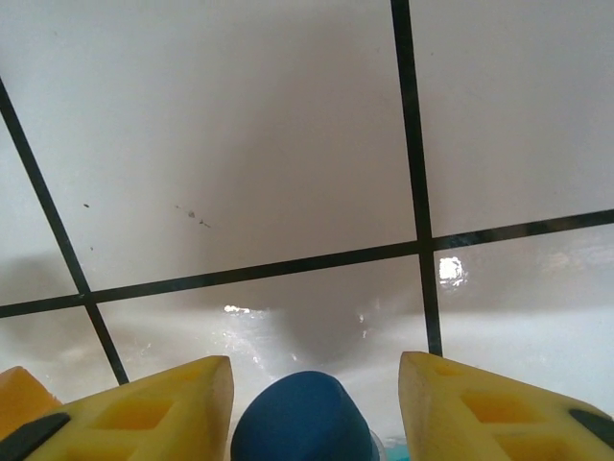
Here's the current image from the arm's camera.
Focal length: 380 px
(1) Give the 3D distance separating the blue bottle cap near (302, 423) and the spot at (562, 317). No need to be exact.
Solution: 79 mm
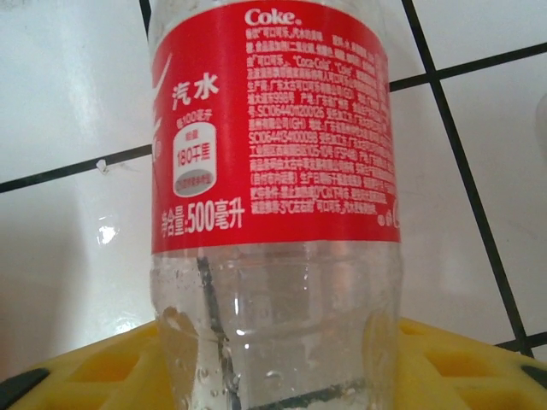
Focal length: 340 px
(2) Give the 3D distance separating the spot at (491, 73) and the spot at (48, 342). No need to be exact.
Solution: 190 mm
